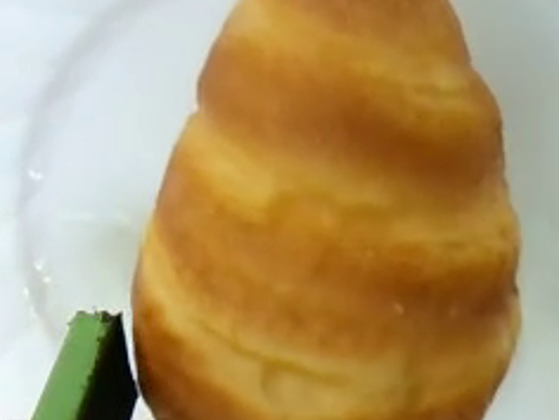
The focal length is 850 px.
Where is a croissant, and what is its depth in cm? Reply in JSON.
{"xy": [330, 319], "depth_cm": 12.4}
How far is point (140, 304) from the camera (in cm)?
14.2
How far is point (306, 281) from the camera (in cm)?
12.3
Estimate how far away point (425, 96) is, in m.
0.123
